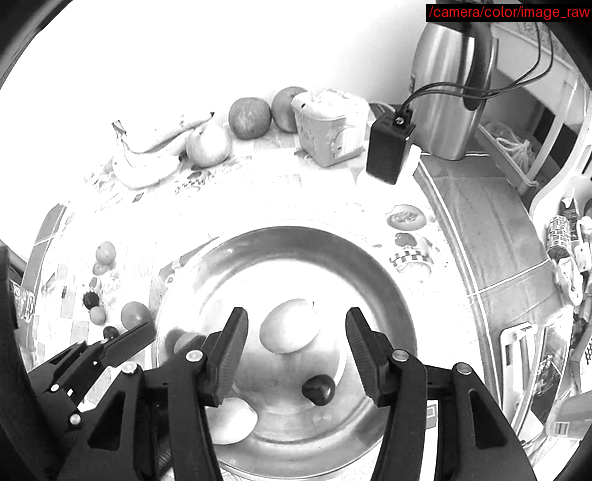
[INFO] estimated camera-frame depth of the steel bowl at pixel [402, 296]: 16.3 centimeters
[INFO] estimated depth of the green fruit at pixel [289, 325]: 16.5 centimeters
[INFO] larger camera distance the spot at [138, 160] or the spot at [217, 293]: the spot at [138, 160]
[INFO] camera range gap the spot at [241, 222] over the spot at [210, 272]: 4.4 centimeters
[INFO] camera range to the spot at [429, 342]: 16.9 centimeters
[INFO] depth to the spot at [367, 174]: 23.0 centimeters
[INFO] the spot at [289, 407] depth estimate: 16.1 centimeters
